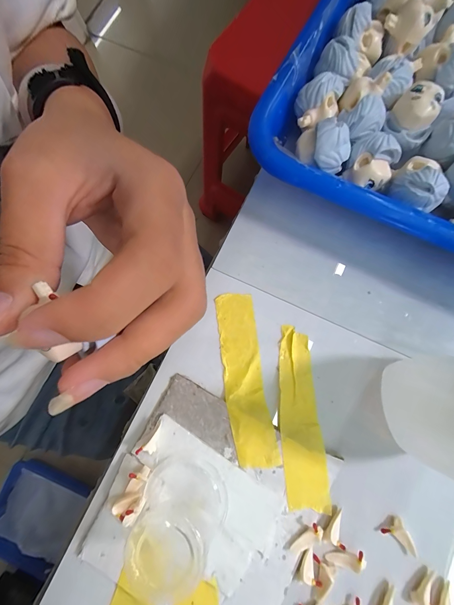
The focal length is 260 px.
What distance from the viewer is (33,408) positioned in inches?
10.59

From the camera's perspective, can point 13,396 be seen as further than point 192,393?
Yes

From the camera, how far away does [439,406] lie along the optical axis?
0.319 ft

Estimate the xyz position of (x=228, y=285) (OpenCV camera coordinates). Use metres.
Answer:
(0.001, -0.010, 0.145)

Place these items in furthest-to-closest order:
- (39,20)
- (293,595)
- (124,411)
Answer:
(124,411) > (39,20) > (293,595)

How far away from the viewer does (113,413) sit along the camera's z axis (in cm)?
28.3

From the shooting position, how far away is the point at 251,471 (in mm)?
124

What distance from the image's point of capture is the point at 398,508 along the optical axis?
0.404 ft

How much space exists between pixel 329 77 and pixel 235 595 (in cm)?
24.4

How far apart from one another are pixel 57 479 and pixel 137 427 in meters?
0.916

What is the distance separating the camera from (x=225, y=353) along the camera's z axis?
5.43 inches

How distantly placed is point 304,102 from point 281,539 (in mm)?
208

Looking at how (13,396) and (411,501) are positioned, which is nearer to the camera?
(411,501)

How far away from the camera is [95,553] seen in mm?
121

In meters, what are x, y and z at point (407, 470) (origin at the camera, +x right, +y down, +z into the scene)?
(0.085, 0.080, 0.125)

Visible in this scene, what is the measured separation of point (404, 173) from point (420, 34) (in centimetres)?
7.6

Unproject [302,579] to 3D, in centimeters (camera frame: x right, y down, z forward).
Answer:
(3.3, 12.1, 11.5)

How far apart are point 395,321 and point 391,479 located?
0.076 meters

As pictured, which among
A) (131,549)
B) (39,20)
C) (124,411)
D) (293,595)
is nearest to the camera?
(131,549)

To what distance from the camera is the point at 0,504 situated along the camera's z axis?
775 mm

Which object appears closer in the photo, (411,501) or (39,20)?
(411,501)

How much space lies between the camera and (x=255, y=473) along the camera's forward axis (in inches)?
4.87

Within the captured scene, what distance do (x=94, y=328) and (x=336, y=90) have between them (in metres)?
0.153
